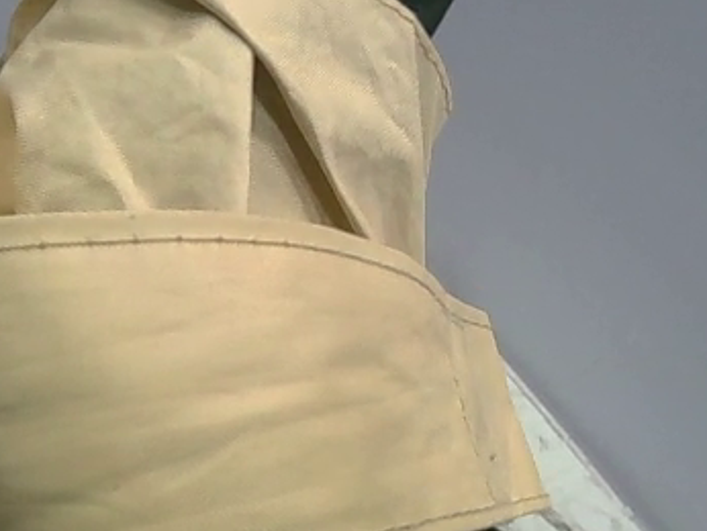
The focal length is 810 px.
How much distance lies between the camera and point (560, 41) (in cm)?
70.5

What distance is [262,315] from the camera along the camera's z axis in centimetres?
8.9

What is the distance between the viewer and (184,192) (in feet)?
0.337

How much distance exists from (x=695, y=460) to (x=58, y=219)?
2.222ft

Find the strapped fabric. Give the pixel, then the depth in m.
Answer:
(168,407), 0.080 m

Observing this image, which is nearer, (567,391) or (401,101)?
(401,101)

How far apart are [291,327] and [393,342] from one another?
0.054 feet

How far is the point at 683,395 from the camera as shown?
2.185 feet

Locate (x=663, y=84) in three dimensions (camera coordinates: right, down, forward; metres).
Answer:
(0.230, -0.134, 0.646)

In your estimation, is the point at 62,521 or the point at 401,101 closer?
the point at 62,521

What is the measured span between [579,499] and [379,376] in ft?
2.127

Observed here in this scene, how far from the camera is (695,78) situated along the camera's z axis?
0.627 metres

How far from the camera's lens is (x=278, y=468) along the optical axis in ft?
0.275

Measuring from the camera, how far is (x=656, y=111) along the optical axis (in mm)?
653

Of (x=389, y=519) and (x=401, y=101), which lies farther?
(x=401, y=101)

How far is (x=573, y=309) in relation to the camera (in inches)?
28.95

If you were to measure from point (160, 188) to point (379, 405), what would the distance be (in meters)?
0.039

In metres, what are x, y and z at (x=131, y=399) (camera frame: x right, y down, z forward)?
(-0.023, 0.014, 0.079)
